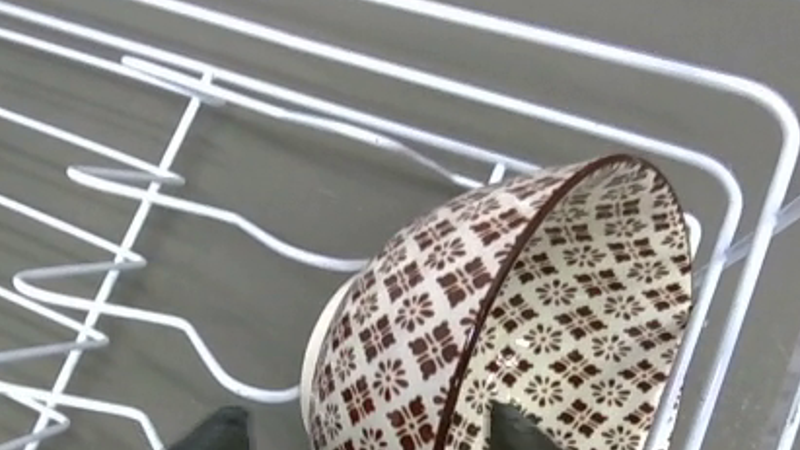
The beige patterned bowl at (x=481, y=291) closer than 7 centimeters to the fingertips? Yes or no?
yes
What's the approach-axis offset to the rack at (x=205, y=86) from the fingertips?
0.168 meters
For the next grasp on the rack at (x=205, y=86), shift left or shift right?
left
